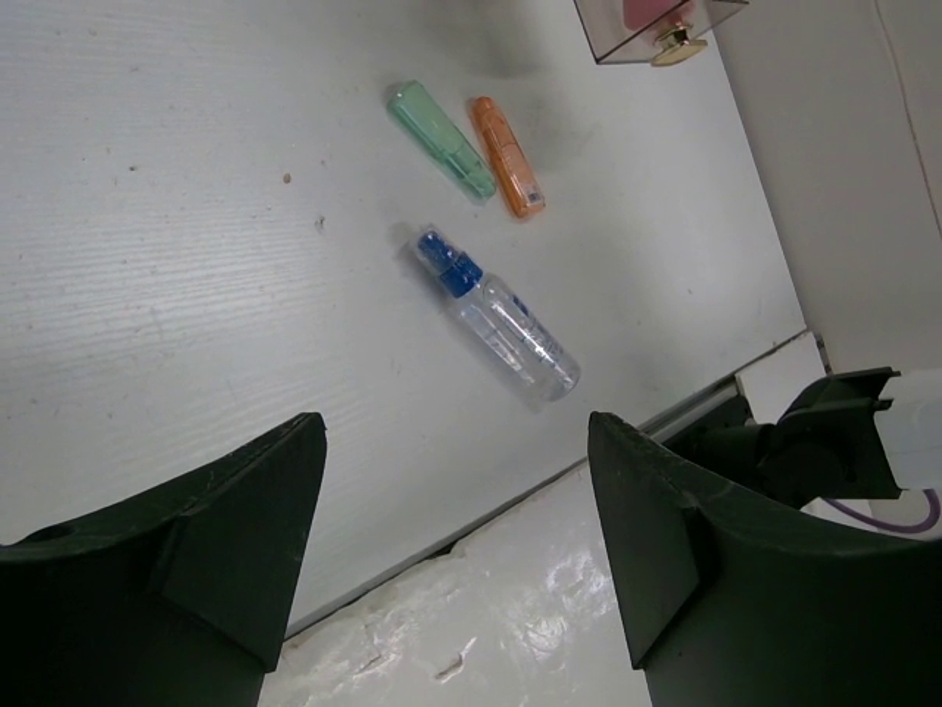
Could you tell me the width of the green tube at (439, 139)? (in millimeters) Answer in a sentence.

A grasp on the green tube at (439, 139) requires a jaw opening of about 26 millimeters.

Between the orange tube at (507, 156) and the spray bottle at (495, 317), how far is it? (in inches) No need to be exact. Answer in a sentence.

Measured in 3D, the distance from the spray bottle at (495, 317) to the orange tube at (507, 156) is 5 inches.

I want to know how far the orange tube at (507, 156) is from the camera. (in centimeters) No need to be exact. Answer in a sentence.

Seen from the camera, the orange tube at (507, 156) lies at a depth of 38 centimeters.

